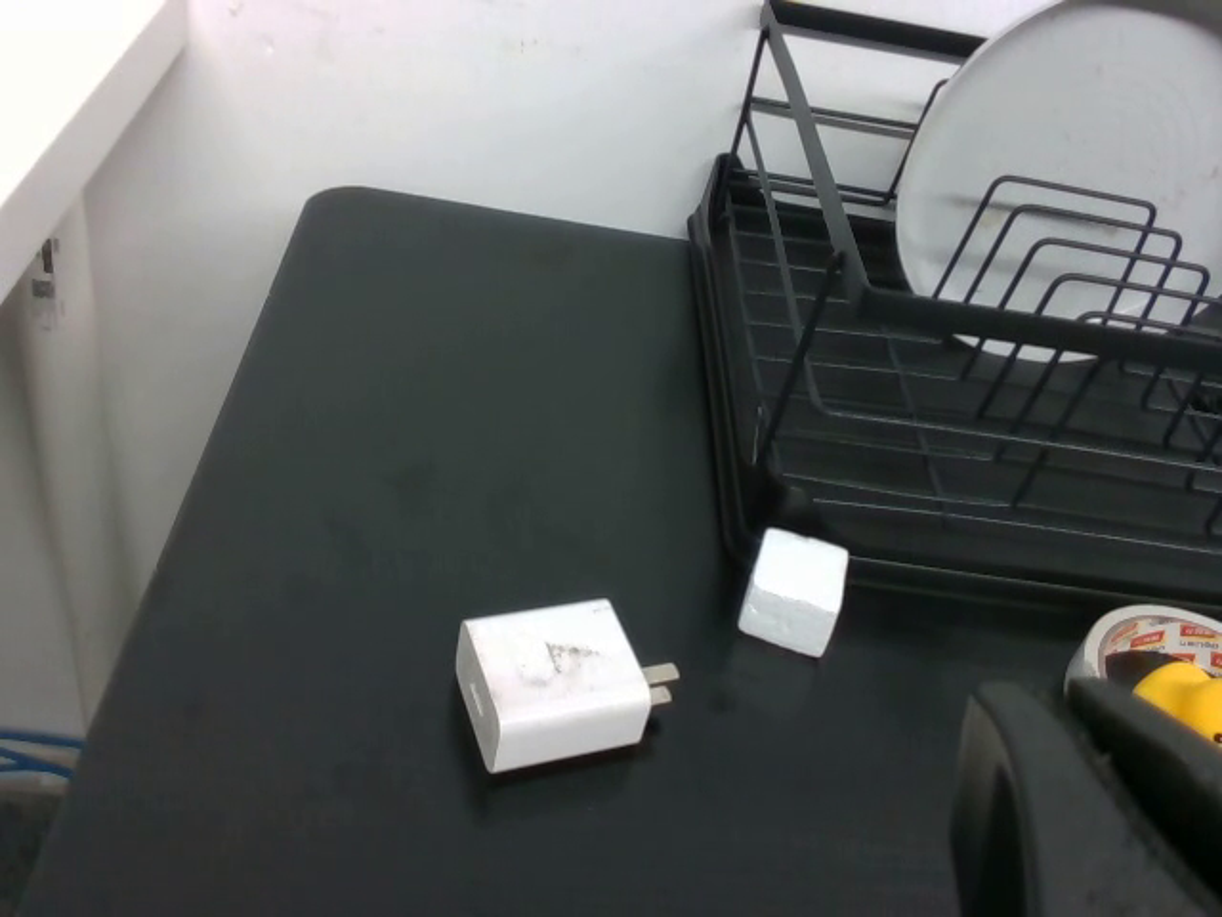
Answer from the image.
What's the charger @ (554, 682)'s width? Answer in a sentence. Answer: Width-wise, the charger @ (554, 682) comes in at 6.0 cm.
